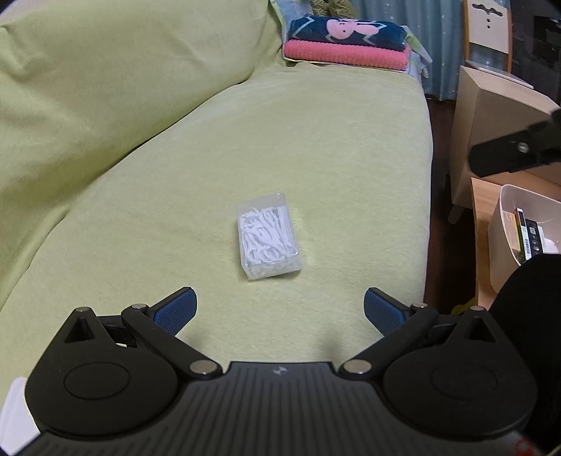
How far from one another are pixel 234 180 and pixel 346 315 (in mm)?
239

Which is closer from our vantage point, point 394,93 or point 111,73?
point 111,73

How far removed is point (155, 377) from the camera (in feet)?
0.169

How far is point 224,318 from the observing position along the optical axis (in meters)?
0.223

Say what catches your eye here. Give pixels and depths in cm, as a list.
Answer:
- bin (498, 224): 37.7 cm
- green sofa cover (351, 157): 36.6 cm

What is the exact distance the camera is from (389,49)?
0.766 meters

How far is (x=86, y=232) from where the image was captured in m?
0.343

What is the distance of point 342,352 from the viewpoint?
0.193 metres

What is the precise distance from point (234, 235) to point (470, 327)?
254 millimetres

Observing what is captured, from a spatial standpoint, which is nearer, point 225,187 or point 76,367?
point 76,367

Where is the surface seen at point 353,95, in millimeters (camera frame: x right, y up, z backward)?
(167, 309, -542)

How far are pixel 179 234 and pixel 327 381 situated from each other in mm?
287

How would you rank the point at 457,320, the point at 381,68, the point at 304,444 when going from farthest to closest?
the point at 381,68 → the point at 457,320 → the point at 304,444

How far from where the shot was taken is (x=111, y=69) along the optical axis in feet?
1.269

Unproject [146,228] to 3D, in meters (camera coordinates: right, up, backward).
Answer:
(-0.181, 0.001, -0.322)

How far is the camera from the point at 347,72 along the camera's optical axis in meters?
0.701

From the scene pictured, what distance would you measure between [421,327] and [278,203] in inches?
8.64

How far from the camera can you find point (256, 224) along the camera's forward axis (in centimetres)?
26.8
